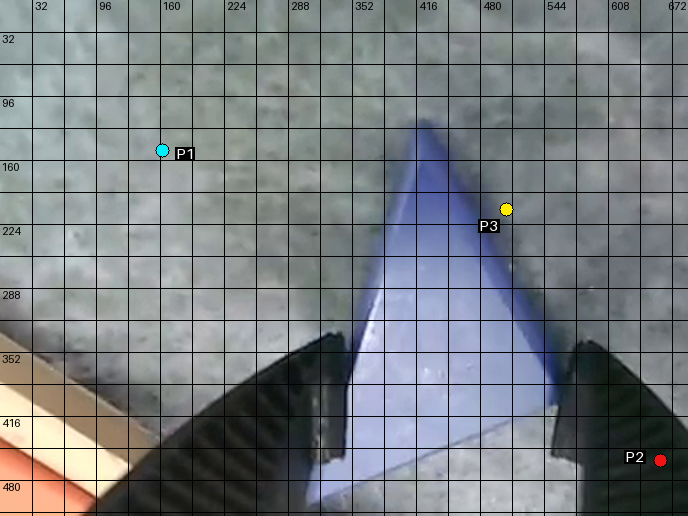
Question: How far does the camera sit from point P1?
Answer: It's roughly 11.7 centimetres from the lens.

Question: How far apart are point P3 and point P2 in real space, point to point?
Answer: Around 3.9 centimetres, point to point.

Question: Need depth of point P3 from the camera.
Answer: Estimated at 11.4 centimetres.

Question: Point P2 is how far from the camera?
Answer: Its depth is about 9.7 centimetres.

